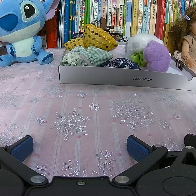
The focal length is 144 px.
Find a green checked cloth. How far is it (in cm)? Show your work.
Location: (89, 56)
Opposite edges: (64, 55), (113, 57)
Size in pixels = √((113 - 64)² + (57 - 55)²) = 49 px
Physical size ≈ 9.3 cm
Depth = focal length × physical size / size in pixels = 144 × 9.3 / 49 = 27.3 cm
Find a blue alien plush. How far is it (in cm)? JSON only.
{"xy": [18, 30], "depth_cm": 26.8}
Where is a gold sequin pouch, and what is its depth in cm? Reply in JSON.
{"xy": [98, 38], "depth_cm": 26.5}
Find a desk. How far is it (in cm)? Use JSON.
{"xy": [74, 105], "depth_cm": 20.5}
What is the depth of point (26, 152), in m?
0.12
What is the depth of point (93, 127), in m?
0.17
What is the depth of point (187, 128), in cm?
16.4
